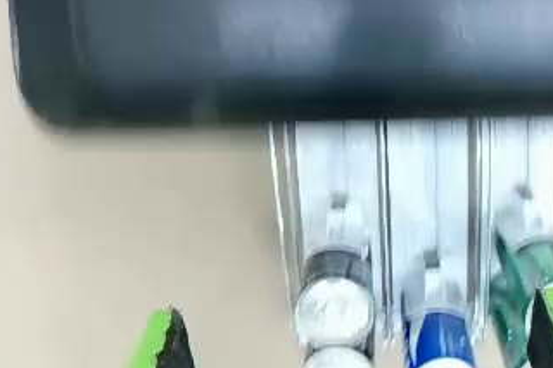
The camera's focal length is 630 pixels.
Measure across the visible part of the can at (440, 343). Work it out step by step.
Physical size ≈ 4.5 cm
Edge pixels: (407, 345), (471, 343)
Apparent size = √((471 - 407)² + (345 - 343)²) = 64 px
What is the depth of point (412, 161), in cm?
49.4
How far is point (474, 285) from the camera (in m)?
0.52
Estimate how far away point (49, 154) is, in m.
0.53
